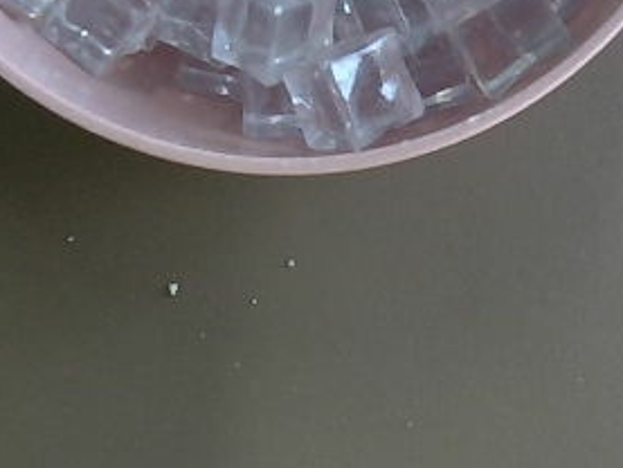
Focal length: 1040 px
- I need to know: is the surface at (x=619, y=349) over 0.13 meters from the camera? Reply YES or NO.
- YES
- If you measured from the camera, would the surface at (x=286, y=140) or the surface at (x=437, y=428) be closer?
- the surface at (x=286, y=140)
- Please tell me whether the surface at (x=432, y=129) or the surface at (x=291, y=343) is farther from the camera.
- the surface at (x=291, y=343)
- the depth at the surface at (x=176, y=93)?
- about 0.292 meters
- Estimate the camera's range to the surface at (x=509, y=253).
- about 0.322 meters
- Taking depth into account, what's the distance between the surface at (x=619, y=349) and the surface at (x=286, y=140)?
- about 0.130 meters
